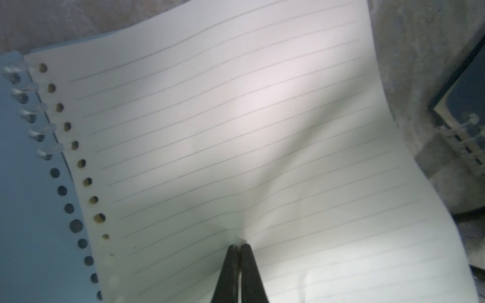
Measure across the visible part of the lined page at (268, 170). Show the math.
True span ~ 16.3 cm
Edge pixels: (87, 229), (396, 130)
Span in the image = sqrt((396 - 87)**2 + (229 - 130)**2) = 324 px
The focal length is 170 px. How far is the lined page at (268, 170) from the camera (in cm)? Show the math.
Depth = focal length * true span / span in the image = 170 * 16.3 / 324 = 8.6 cm
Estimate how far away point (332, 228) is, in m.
0.088
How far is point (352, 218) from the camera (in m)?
0.088
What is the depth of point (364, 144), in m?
0.087
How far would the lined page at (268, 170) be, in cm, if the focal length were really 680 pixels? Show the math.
Depth = focal length * true span / span in the image = 680 * 16.3 / 324 = 34.2 cm
